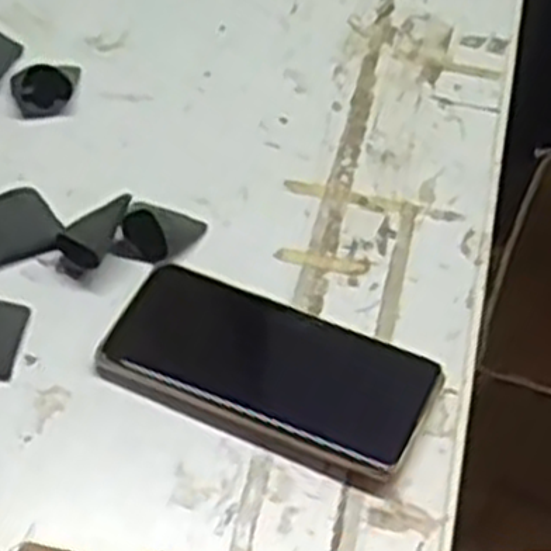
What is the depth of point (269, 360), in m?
0.513
